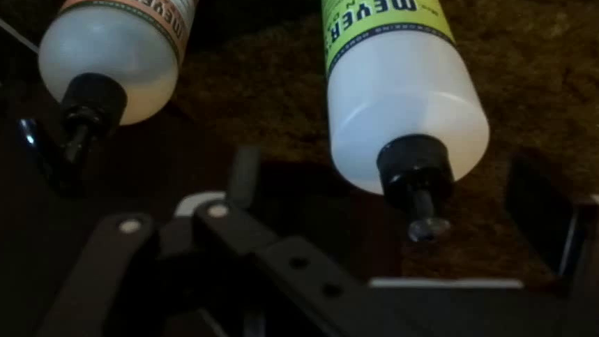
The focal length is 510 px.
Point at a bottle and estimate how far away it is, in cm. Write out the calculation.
Position in the image: (408, 121)
Endpoints: (327, 101), (456, 50)
Span in pixels = √((456 - 327)² + (101 - 50)²) = 139 px
Physical span ≈ 5.7 cm
Depth = focal length · physical span / span in pixels = 510 · 5.7 / 139 = 20.9 cm
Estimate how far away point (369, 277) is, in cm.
37.7
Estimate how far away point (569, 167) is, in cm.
47.1
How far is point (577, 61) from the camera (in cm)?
38.8
